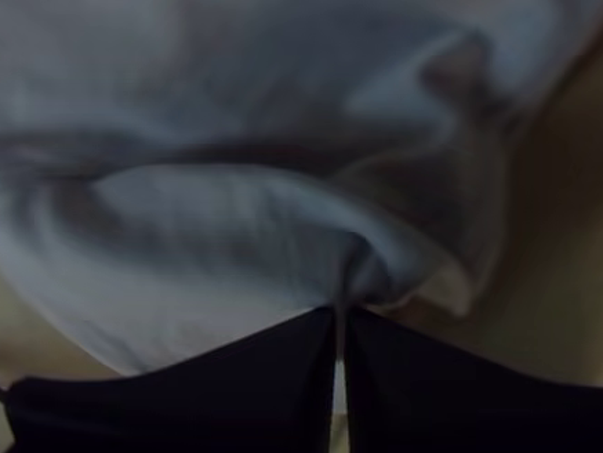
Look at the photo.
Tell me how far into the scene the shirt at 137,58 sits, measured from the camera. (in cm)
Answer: It's 14.1 centimeters away.
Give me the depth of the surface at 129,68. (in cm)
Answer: Its depth is about 14.2 centimeters.
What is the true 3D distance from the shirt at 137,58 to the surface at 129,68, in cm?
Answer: Close to 0.5 centimeters.
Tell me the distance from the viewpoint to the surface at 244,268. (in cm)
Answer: Estimated at 14.4 centimeters.
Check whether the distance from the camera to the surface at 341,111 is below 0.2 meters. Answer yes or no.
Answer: Yes
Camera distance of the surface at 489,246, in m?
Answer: It's 0.148 meters away.
